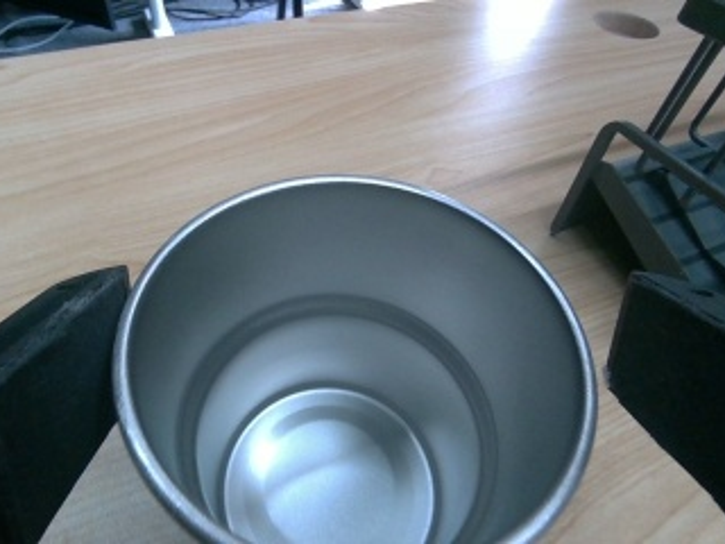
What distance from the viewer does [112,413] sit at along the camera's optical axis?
0.078m

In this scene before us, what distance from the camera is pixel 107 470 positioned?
0.464ft

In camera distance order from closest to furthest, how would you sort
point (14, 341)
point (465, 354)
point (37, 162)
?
1. point (14, 341)
2. point (465, 354)
3. point (37, 162)

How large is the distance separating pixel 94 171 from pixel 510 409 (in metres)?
0.213

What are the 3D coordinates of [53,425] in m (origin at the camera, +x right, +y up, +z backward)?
(-0.042, -0.021, -0.063)

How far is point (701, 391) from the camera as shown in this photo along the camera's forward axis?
0.075m

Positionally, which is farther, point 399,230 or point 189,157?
point 189,157

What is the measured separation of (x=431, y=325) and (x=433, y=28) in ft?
1.021

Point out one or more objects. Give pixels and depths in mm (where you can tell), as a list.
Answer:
- shiny steel cup (356, 375): 120 mm
- wire rack (708, 191)

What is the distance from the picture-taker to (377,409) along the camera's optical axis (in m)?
0.122

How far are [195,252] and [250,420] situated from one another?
0.157ft

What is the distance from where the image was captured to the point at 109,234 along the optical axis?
0.657 feet

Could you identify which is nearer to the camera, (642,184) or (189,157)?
(642,184)

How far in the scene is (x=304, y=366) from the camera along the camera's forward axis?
119 millimetres

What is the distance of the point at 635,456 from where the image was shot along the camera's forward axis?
0.164 metres

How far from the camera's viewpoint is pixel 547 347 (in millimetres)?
98

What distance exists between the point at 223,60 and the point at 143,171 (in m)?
0.115

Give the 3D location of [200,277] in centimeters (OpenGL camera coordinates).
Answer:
(-3.1, -0.1, -9.1)
